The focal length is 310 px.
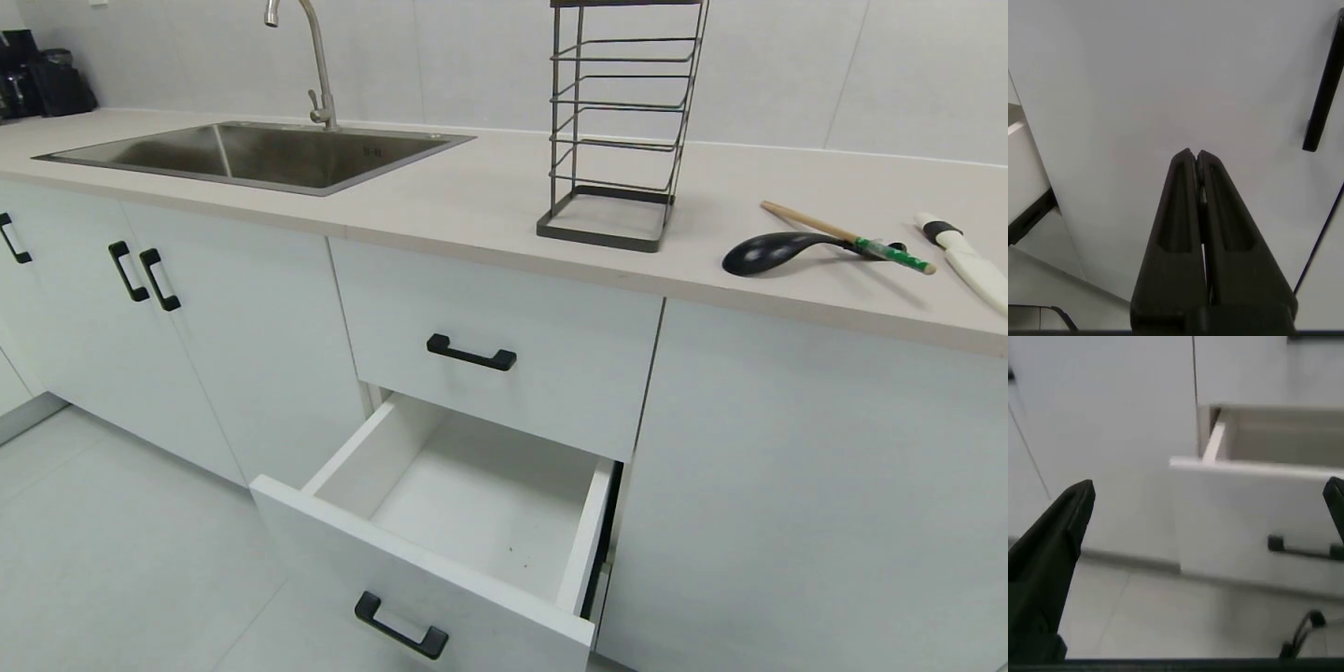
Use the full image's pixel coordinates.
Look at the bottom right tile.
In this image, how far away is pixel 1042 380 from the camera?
22.55 inches

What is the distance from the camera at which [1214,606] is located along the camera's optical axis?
798mm

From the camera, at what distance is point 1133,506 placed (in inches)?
27.91

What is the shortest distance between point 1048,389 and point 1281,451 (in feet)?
1.647

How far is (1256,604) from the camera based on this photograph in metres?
0.794

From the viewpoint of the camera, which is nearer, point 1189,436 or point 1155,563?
point 1189,436

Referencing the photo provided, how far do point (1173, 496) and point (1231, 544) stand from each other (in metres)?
0.115

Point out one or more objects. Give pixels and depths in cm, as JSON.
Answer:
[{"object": "pulled-out white drawer", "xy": [1313, 514], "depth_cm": 37.4}, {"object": "black handle", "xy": [1306, 550], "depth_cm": 41.4}]

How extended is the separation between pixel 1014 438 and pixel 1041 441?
6.4cm

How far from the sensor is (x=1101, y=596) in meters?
0.851

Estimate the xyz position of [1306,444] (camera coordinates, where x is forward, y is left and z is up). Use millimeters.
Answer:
(699, -305, 138)

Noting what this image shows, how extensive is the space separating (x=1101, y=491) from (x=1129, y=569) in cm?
29.7

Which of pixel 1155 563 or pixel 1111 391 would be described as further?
pixel 1155 563

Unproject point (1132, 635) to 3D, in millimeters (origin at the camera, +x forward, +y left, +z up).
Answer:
(769, 109, -334)

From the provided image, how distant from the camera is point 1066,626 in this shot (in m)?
0.803

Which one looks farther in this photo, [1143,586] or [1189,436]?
[1143,586]

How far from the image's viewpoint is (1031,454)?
27.21 inches

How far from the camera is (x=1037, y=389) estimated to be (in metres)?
0.588
